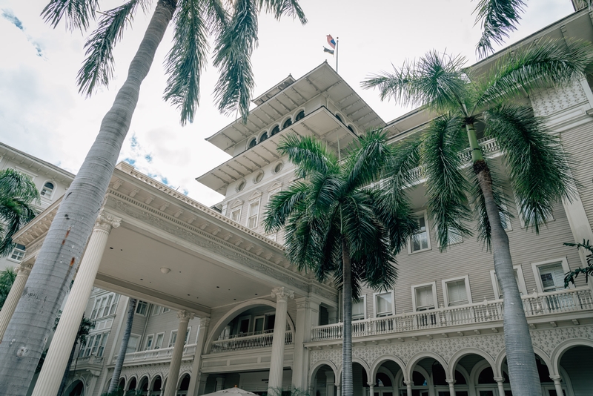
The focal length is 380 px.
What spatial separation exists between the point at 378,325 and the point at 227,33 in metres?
14.2

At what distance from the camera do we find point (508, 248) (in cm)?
1038

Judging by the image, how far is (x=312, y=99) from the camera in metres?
28.8

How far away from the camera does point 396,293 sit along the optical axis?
2016 cm

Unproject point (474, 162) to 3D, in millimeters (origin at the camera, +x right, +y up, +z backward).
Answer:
(5507, 1110, -11711)

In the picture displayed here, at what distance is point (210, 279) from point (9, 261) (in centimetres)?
2712

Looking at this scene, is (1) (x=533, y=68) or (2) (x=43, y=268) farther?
(1) (x=533, y=68)

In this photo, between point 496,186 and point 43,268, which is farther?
point 496,186

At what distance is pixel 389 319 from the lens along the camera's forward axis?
18.0m

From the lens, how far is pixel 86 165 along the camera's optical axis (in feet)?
23.3

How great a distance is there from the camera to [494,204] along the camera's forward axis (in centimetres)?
1103

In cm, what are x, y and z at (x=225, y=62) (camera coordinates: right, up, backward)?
(-216, 414, -1159)

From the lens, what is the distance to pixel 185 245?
53.9 ft

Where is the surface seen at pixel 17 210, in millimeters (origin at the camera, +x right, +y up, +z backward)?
(-15504, -679, -21062)

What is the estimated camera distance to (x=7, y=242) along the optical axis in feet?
67.1

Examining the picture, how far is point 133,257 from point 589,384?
1975 centimetres

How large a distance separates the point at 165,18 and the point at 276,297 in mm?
14681

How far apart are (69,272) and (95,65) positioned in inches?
304

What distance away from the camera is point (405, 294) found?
19812mm

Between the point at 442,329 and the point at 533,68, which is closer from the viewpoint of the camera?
the point at 533,68

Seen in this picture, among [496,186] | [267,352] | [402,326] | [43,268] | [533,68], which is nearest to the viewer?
[43,268]

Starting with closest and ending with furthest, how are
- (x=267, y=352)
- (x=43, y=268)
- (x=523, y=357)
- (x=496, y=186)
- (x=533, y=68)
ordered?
(x=43, y=268) → (x=523, y=357) → (x=533, y=68) → (x=496, y=186) → (x=267, y=352)

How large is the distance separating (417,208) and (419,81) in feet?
32.7
